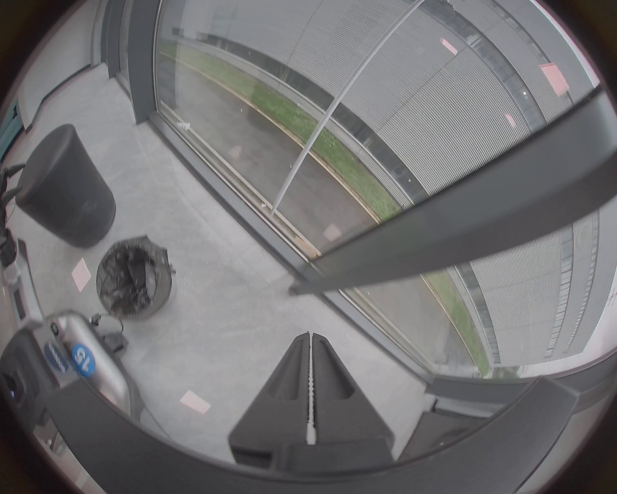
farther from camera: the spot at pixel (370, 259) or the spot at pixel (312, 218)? the spot at pixel (312, 218)
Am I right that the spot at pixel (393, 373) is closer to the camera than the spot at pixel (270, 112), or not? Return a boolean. false
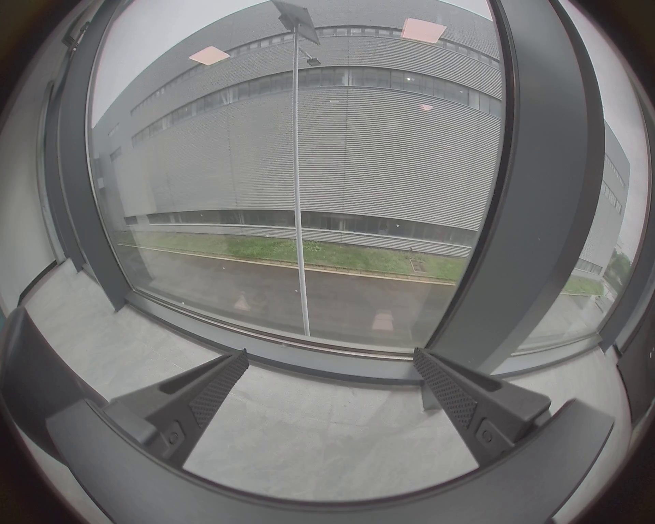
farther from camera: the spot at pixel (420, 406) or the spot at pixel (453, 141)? the spot at pixel (420, 406)
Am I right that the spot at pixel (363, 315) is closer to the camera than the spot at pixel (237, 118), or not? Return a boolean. false
